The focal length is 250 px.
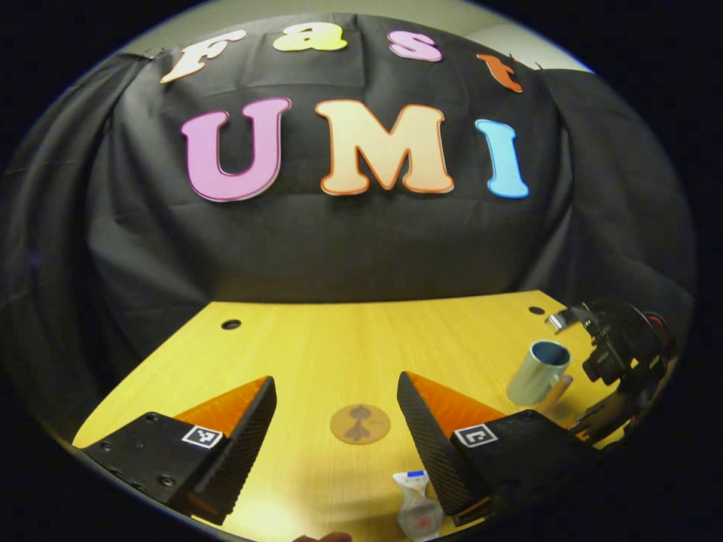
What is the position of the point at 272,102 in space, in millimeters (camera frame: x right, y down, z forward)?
(-209, -488, 433)

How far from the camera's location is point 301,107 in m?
0.460

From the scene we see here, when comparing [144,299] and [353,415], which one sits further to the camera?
[144,299]

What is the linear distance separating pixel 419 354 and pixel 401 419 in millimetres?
173

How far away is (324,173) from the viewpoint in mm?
530

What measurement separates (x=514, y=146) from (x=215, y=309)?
1.067 meters

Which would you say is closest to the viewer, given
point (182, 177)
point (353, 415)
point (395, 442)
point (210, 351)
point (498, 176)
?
point (395, 442)

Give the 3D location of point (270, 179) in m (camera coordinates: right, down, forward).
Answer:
(-0.213, -0.251, 0.511)

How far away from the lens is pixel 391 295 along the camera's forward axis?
26.52 inches

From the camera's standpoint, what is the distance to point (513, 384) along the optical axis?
28.6 centimetres

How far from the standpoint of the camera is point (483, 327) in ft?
1.682

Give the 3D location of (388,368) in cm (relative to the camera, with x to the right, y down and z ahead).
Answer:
(5.1, 19.5, 39.4)

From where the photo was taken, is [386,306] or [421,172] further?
[386,306]

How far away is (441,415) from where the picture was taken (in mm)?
90

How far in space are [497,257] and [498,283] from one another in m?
0.103

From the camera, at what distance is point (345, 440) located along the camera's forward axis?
0.236m

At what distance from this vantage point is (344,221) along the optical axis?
1.912ft

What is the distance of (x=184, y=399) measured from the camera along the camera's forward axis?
0.832ft

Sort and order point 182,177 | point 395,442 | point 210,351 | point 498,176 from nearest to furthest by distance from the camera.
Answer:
point 395,442 → point 210,351 → point 182,177 → point 498,176

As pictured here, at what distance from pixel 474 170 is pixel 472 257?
28.2cm

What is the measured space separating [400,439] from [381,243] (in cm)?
49.8

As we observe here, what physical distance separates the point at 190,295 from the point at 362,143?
677mm
